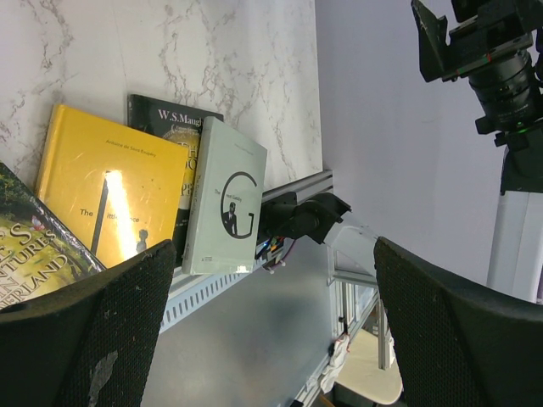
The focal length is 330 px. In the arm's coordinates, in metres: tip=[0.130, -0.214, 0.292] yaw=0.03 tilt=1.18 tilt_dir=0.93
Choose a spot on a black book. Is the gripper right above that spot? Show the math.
Black book: at (174, 122)
Spot straight below the gripper: (32, 216)
Offset right in the picture ≈ 0.168 m
Offset up in the picture ≈ 0.105 m
Picture right, in the arm's axes = (cos(yaw), sin(yaw)) = (cos(0.03), sin(0.03)) = (1.000, 0.030)
Picture up, in the arm's axes = (-sin(yaw), cos(yaw)) = (-0.030, 1.000)
Move = offset right × picture right + offset up × picture up = 0.168 × (1.000, 0.030) + 0.105 × (-0.030, 1.000) = (0.165, 0.110) m
New position = tip + move = (0.130, -0.214) + (0.165, 0.110) = (0.295, -0.104) m
Distance to move = √(0.165² + 0.110²) = 0.198 m
Lined up (within 0.02 m)? 0.198 ≥ 0.02, so no
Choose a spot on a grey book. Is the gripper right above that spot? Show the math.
Grey book: at (229, 181)
Spot straight below the gripper: (32, 216)
Offset right in the picture ≈ 0.253 m
Offset up in the picture ≈ 0.028 m
Picture right, in the arm's axes = (cos(yaw), sin(yaw)) = (cos(0.03), sin(0.03)) = (1.000, 0.030)
Picture up, in the arm's axes = (-sin(yaw), cos(yaw)) = (-0.030, 1.000)
Move = offset right × picture right + offset up × picture up = 0.253 × (1.000, 0.030) + 0.028 × (-0.030, 1.000) = (0.252, 0.036) m
New position = tip + move = (0.130, -0.214) + (0.252, 0.036) = (0.382, -0.178) m
Distance to move = √(0.252² + 0.036²) = 0.255 m
Lined up (within 0.02 m)? 0.255 ≥ 0.02, so no
